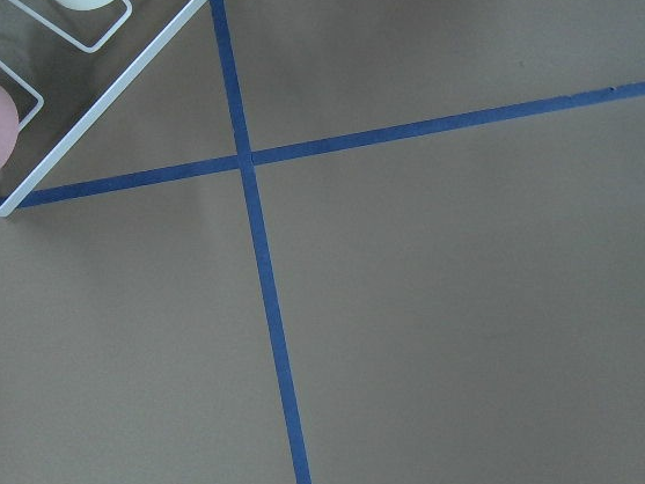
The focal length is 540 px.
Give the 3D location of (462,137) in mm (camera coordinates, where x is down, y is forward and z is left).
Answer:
(-75, 382, -100)

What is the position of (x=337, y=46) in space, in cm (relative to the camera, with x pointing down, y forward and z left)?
(-13.9, 38.5, -1.1)

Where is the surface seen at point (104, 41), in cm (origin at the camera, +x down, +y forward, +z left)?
(-14.2, 38.2, 15.3)

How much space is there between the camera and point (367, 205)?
380 mm

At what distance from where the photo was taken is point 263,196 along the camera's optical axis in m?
0.38

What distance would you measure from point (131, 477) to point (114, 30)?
312 millimetres

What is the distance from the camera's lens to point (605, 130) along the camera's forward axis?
0.38 m

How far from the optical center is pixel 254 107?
1.257 feet

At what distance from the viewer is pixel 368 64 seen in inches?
15.14

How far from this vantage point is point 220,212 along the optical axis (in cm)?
38.0

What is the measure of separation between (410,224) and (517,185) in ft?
0.27

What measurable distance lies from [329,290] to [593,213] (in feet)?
0.64

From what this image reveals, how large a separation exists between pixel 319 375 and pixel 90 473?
0.17 meters

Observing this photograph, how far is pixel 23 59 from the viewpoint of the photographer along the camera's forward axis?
0.38 m

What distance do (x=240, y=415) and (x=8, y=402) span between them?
0.16 m

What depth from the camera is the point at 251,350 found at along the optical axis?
376mm

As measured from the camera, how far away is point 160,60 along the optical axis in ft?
1.26

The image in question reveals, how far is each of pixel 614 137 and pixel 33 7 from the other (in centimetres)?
42.4
